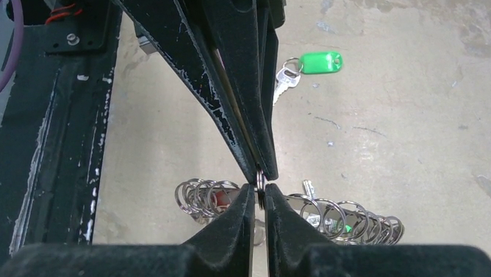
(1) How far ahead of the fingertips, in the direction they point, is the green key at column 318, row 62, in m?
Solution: 0.214 meters
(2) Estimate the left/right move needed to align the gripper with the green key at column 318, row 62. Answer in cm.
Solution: Right 6.2 centimeters
